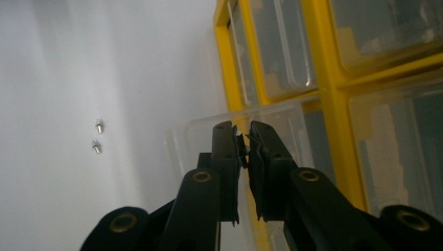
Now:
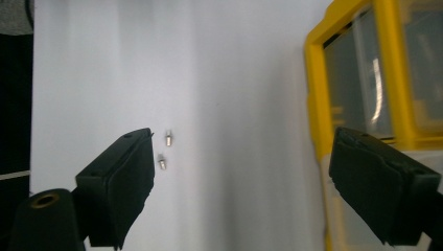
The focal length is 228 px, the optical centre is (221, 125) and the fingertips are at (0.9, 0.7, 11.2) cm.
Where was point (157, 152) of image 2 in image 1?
[90, 139]
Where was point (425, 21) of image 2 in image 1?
[269, 10]
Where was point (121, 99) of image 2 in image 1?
[51, 99]
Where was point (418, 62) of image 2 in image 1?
[263, 43]
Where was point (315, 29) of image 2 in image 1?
[214, 15]
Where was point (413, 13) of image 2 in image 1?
[263, 2]
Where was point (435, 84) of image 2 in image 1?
[275, 61]
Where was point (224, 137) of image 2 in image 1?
[149, 119]
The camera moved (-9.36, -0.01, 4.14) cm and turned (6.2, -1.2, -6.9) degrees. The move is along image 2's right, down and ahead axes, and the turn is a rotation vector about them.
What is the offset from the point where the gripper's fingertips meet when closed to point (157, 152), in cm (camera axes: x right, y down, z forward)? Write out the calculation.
In image 1: (90, 139)
Lens distortion: small
Without the rotation = (90, 139) rotated by (-6.2, 1.2, 6.9) degrees = (93, 148)
Disparity in x = 93 - 157 = -64 px
Pixels from centre = 93 - 221 = -128 px
Depth = (focal length * move right - pixels from centre * move ahead) / disparity = (228 * (-9.36) - (-128) * 4.14) / (-64) = (-2134.08 - (-529.92)) / (-64) = -1604.16 / (-64) = 25.1 cm
Right of the camera = (x - centre x) * depth / focal length = (157 - 221) * 25.1 / 228 = -7.0 cm
Down from the camera = (y - centre y) * depth / focal length = (152 - 125) * 25.1 / 228 = 3.0 cm
From the fingertips = (right, down, depth) - fingertips = (-7.0, 3.0, 25.1) - (0.9, 0.7, 11.2) = (-7.9, 2.3, 13.9) cm
Would the fingertips close on that exact spot? no
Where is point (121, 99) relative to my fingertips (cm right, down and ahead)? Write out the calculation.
In image 1: (51, 99)
Lens distortion: small
Without the rotation = (51, 99) rotated by (-6.2, 1.2, 6.9) degrees = (63, 105)
Disparity in x = 63 - 121 = -58 px
Pixels from centre = 63 - 221 = -158 px
Depth = (focal length * move right - pixels from centre * move ahead) / disparity = (228 * (-9.36) - (-158) * 4.14) / (-58) = (-2134.08 - (-654.12)) / (-58) = -1479.96 / (-58) = 25.5 cm
Right of the camera = (x - centre x) * depth / focal length = (121 - 221) * 25.5 / 228 = -11.2 cm
Down from the camera = (y - centre y) * depth / focal length = (99 - 125) * 25.5 / 228 = -2.9 cm
From the fingertips = (right, down, depth) - fingertips = (-11.2, -2.9, 25.5) - (0.9, 0.7, 11.2) = (-12.1, -3.6, 14.3) cm
Would the fingertips close on that exact spot? no
